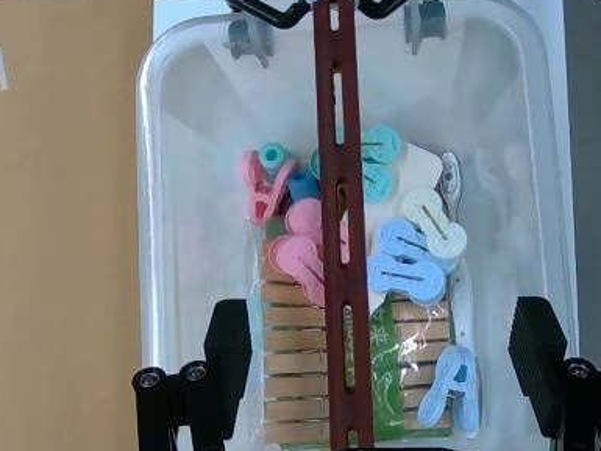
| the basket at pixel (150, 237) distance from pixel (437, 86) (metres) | 0.187 |
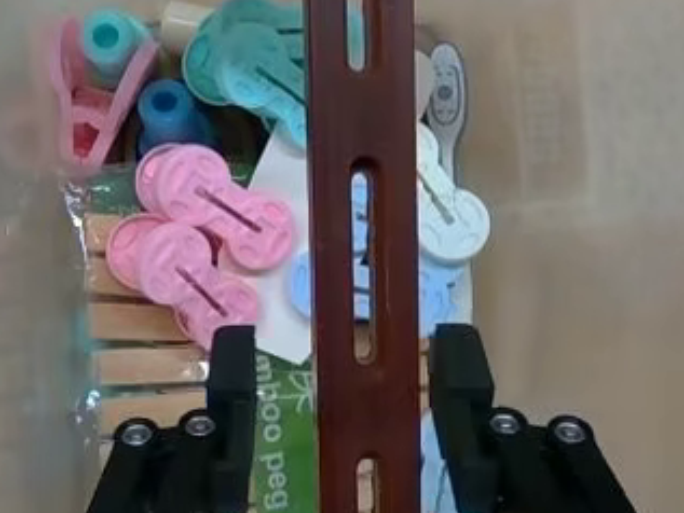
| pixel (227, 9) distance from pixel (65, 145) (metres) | 0.073 |
